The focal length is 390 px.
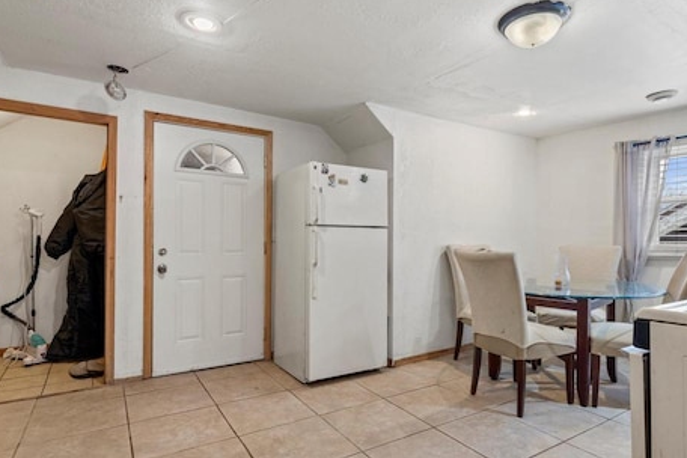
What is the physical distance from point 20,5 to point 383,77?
2001 millimetres

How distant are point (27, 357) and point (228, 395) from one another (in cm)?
207

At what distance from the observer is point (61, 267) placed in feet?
13.3

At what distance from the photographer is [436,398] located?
2.62 metres

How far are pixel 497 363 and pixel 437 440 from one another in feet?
3.56

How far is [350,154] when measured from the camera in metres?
4.08

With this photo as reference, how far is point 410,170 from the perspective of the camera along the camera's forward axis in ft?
11.6

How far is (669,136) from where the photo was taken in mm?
3367

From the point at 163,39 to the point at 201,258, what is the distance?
167 centimetres

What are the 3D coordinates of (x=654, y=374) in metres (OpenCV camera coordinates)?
(0.82, 0.38, 0.97)

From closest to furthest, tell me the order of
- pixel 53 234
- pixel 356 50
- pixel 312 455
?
1. pixel 312 455
2. pixel 356 50
3. pixel 53 234

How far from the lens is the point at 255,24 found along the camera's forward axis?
221 centimetres

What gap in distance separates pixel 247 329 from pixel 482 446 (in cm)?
224

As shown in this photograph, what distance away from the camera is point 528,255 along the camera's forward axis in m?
4.36

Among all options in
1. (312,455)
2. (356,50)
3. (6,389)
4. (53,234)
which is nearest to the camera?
(312,455)

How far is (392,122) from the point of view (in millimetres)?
3448

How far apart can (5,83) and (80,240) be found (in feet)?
4.72

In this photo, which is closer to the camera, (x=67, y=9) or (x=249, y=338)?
(x=67, y=9)

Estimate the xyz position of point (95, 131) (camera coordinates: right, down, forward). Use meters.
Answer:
(-2.52, -0.98, 4.29)

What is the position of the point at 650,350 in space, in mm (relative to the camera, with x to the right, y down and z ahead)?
(829, 328, 992)

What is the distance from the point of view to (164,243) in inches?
128

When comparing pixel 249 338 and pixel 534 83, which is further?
pixel 249 338

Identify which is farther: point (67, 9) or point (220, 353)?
point (220, 353)
